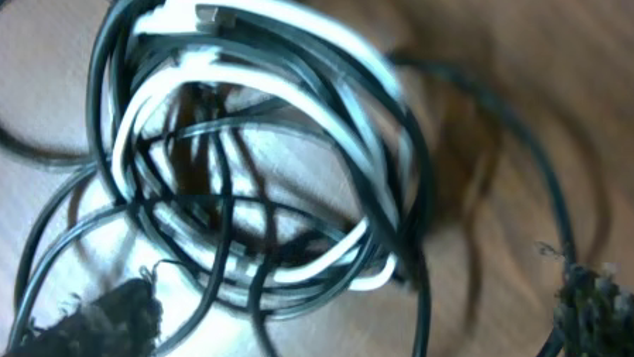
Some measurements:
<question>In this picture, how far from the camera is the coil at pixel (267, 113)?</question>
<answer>Depth: 17.7 cm.</answer>
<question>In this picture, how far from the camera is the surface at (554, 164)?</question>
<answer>Depth: 15.8 cm.</answer>
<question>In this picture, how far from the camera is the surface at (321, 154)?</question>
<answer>Depth: 17.6 cm.</answer>
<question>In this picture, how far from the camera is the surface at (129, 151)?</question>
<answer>Depth: 16.0 cm.</answer>
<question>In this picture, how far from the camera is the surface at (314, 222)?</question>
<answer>Depth: 18.2 cm.</answer>
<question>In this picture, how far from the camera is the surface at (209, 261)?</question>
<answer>Depth: 18.4 cm.</answer>
